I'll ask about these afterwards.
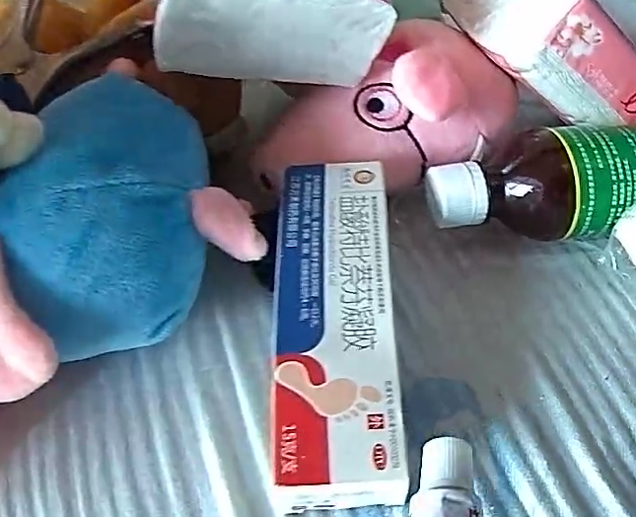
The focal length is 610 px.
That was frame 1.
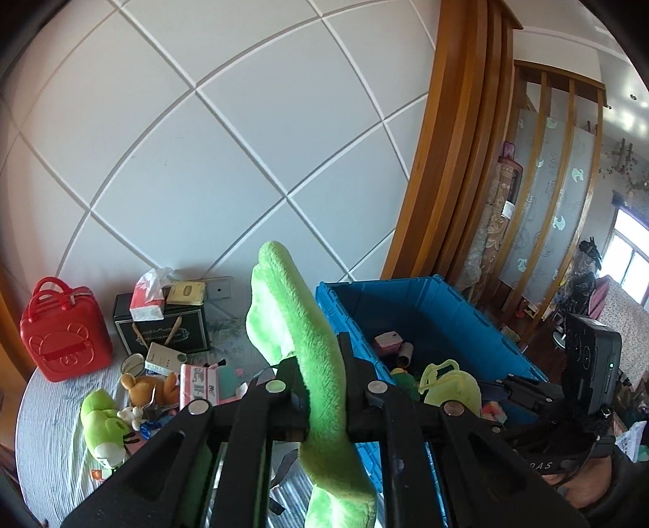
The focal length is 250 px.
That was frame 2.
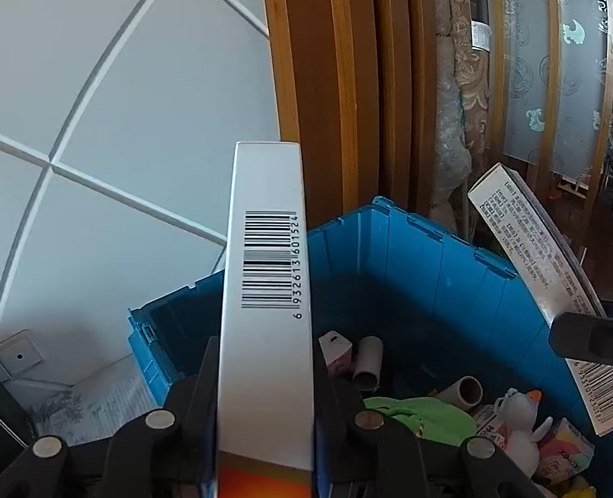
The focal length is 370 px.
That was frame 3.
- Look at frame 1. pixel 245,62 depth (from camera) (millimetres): 239
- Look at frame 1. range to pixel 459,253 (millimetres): 257
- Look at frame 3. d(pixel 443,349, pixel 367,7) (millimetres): 642
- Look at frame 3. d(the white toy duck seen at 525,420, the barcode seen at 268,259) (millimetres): 441
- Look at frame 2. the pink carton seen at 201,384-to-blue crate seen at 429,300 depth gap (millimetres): 286
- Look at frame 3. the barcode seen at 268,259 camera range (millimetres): 118
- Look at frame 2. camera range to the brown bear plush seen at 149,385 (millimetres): 424
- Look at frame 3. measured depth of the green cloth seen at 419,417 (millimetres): 398
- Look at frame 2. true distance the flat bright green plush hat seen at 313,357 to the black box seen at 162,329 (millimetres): 668
